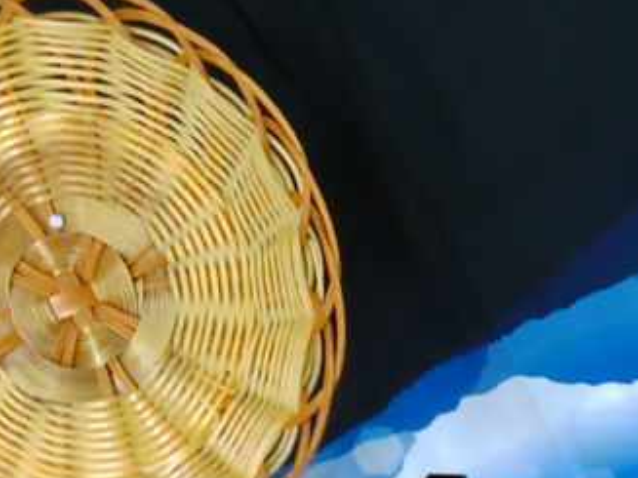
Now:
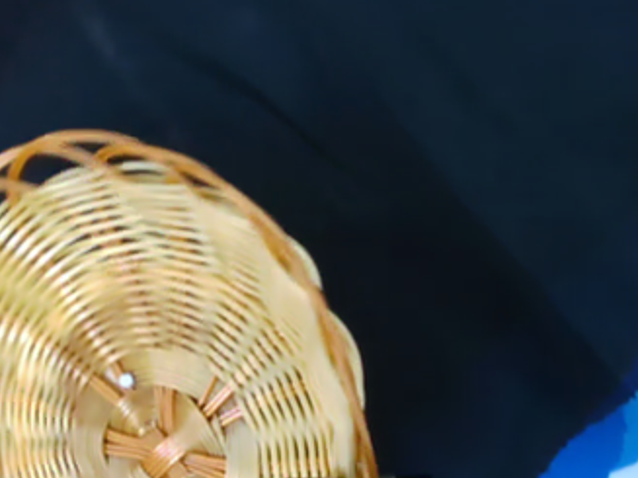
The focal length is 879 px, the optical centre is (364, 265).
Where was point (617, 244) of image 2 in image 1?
[516, 210]
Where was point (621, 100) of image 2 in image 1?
[550, 89]
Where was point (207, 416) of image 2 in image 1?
[133, 276]
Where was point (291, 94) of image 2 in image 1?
[258, 1]
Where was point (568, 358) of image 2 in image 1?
[453, 296]
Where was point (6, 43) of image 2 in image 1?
out of view
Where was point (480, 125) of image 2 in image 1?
[426, 78]
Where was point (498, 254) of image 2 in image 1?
[415, 195]
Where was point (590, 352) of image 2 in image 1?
[472, 295]
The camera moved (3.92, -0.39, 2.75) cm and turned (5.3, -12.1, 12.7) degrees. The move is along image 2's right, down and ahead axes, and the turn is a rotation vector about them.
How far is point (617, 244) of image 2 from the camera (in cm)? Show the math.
Match in image 1: (516, 210)
Lens distortion: small
Without the rotation = (516, 210) rotated by (-5.3, 12.1, -12.7) degrees = (707, 235)
Shift in x = 707 − 617 = 90 px
Pixels from centre = 707 − 364 = 343 px
Depth = (focal length × move right − pixels from centre × move ahead) ÷ shift = (879 × 3.92 − 343 × 2.75) ÷ 90 = (3445.68 − 943.25) ÷ 90 = 2502.43 ÷ 90 = 27.8 cm
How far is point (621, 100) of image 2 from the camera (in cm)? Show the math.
Match in image 1: (550, 89)
Lens distortion: small
Without the rotation = (550, 89) rotated by (-5.3, 12.1, -12.7) degrees = (712, 104)
Shift in x = 712 − 621 = 91 px
Pixels from centre = 712 − 364 = 348 px
Depth = (focal length × move right − pixels from centre × move ahead) ÷ shift = (879 × 3.92 − 348 × 2.75) ÷ 91 = (3445.68 − 957) ÷ 91 = 2488.68 ÷ 91 = 27.3 cm
